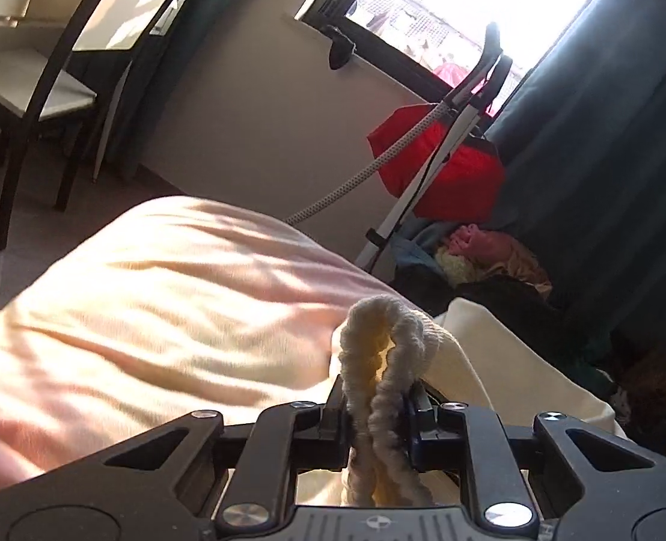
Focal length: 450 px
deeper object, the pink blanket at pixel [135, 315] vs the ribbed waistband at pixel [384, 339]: The pink blanket
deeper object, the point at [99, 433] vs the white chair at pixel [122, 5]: The white chair at pixel [122, 5]
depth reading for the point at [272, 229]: 51.1 cm
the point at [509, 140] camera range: 135.8 cm
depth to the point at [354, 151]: 156.6 cm
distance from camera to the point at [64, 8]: 78.3 cm
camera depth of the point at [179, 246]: 41.1 cm
